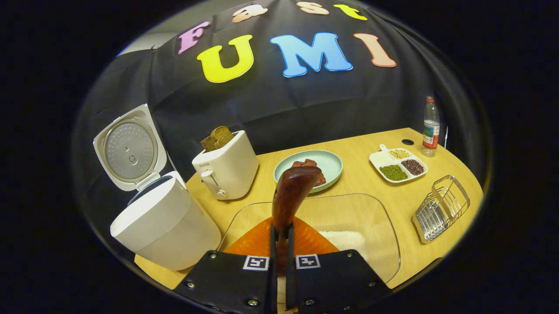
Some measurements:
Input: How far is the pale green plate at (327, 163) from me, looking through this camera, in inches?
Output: Around 16.5 inches.
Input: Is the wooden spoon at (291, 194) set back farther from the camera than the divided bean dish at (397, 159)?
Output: No.
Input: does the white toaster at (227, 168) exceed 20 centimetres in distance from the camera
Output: Yes.
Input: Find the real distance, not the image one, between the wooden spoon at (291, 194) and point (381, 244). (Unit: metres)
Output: Around 0.227 metres.
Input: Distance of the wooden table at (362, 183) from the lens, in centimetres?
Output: Around 30.6 centimetres.
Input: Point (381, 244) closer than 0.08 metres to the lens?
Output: No.
